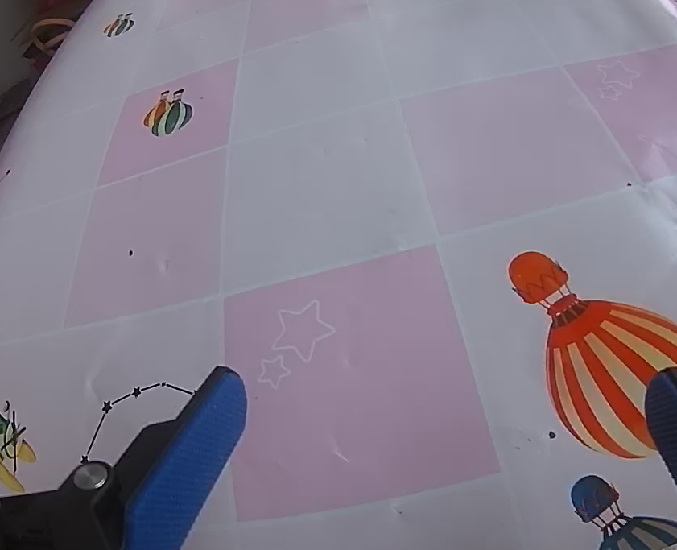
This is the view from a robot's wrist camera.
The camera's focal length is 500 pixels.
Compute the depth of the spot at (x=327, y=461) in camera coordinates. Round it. 7 in.
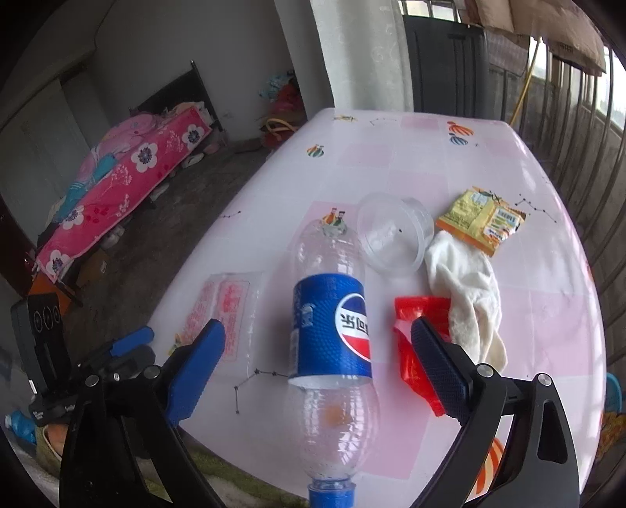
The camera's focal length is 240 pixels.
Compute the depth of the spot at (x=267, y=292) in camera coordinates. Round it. 10 in.
